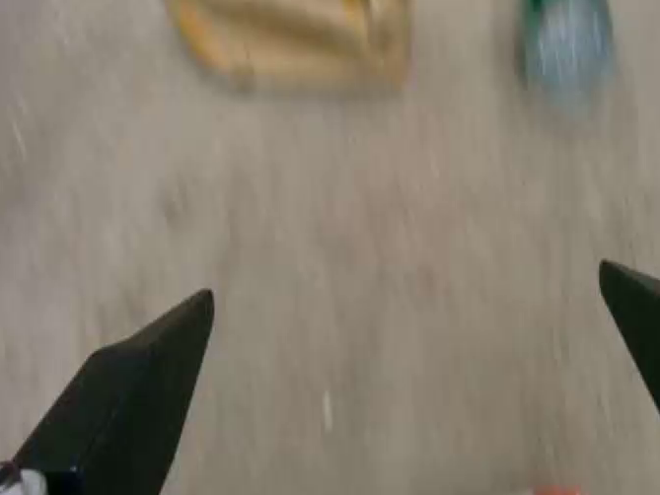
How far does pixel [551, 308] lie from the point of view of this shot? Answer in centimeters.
28.9 cm
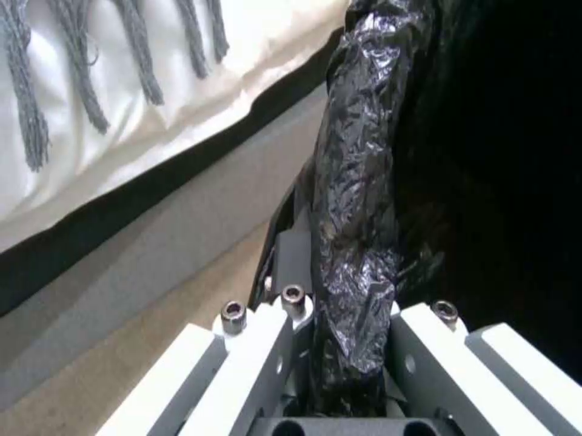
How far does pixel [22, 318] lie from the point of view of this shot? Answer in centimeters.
40.7 cm
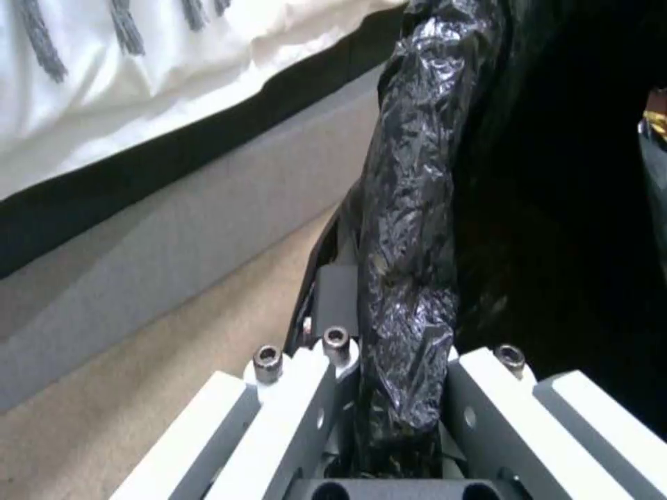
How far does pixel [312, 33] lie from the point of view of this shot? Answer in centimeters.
48.3 cm
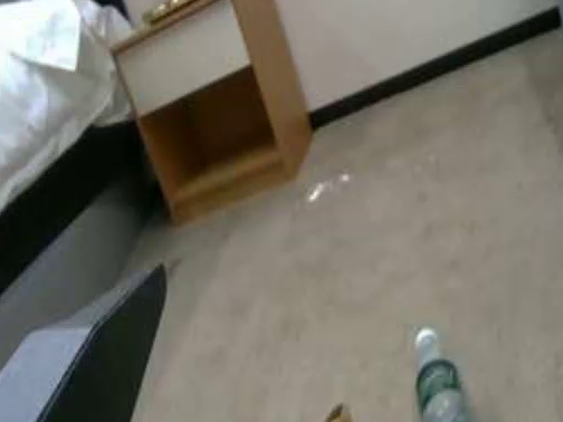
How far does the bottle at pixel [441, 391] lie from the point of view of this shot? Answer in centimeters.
61.8 cm
